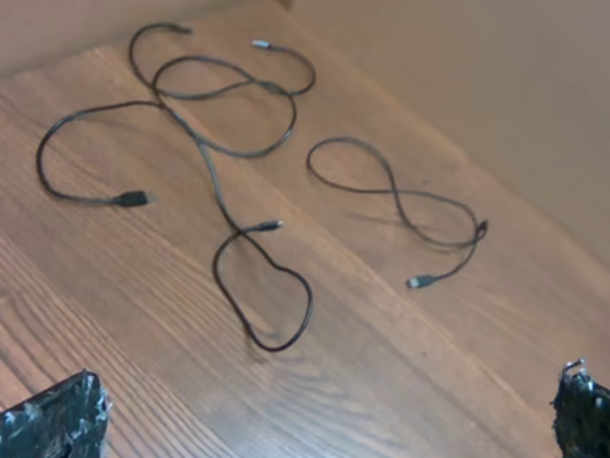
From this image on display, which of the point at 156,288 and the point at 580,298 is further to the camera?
the point at 580,298

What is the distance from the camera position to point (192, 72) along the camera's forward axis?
28.08 inches

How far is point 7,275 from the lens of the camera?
0.460 meters

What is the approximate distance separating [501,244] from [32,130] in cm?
67.3

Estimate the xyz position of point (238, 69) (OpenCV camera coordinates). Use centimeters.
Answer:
(-10.5, -25.3, 75.4)

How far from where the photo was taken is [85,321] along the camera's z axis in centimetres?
45.9

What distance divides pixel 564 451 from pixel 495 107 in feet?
2.595

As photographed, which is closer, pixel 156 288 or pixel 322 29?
pixel 156 288

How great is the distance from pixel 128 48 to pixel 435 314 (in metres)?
0.576

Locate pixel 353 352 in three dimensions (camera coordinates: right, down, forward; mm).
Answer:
(56, 142, 536)

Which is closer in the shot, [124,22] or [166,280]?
[166,280]

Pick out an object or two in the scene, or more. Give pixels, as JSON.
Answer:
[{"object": "figure-eight cable", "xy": [399, 202]}]

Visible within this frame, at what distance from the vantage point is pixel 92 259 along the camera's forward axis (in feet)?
1.626

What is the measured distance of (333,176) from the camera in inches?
27.20

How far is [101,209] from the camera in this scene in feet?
1.746

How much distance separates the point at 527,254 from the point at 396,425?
402 mm

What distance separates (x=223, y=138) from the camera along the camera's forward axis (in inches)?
25.89

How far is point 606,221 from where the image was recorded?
0.769 metres
